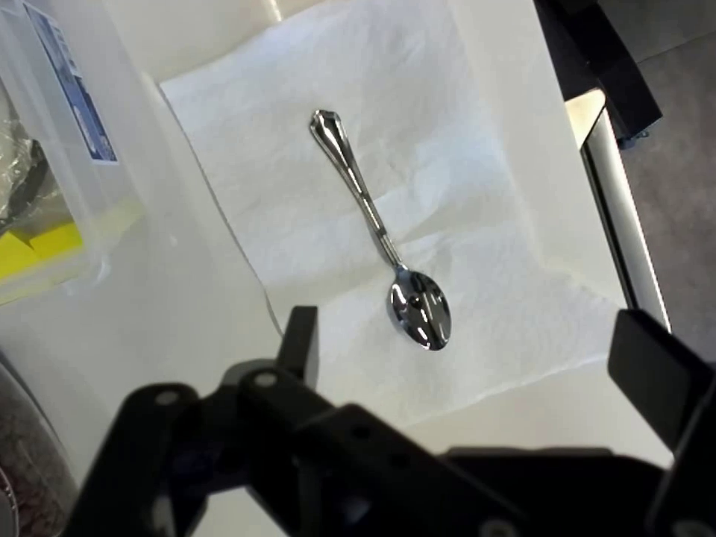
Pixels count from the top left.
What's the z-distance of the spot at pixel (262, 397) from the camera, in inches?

About 4.3 inches.

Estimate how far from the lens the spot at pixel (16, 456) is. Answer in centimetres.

The camera is 38.6 centimetres from the spot at pixel (16, 456).

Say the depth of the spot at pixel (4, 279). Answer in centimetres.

That's 33.7 centimetres.

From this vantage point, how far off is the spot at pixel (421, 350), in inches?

Depth: 14.8 inches.

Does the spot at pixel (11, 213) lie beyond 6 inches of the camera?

Yes

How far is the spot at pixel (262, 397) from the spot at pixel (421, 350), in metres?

About 0.275 metres.

